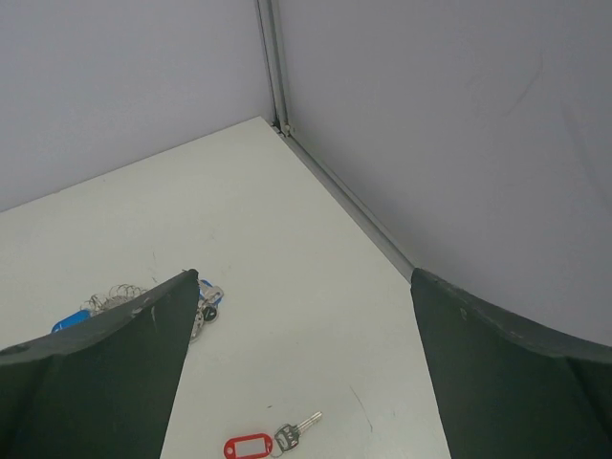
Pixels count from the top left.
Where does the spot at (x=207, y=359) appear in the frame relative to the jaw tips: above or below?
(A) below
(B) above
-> A
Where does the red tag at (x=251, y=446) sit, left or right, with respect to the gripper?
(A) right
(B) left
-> B
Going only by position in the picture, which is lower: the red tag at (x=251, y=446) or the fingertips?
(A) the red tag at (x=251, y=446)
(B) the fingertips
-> A
